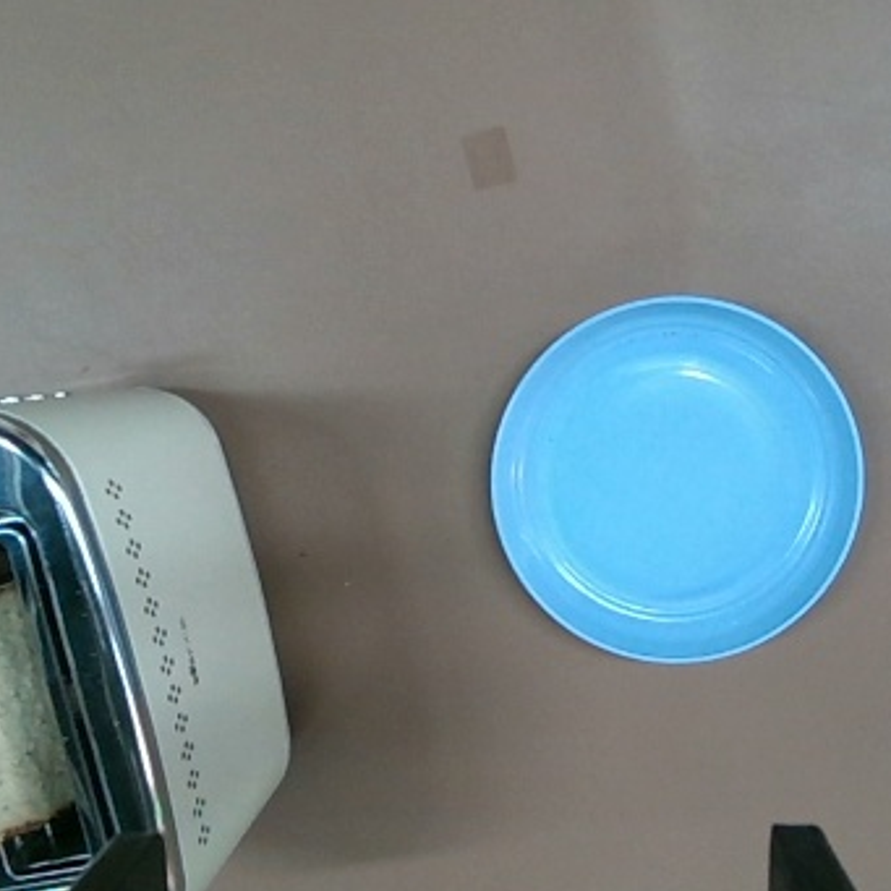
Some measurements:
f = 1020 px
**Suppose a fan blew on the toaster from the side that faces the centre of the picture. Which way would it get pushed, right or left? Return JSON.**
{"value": "left"}

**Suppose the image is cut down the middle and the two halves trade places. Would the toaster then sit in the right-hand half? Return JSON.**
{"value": "yes"}

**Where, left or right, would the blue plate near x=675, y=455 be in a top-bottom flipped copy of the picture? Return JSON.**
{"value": "right"}

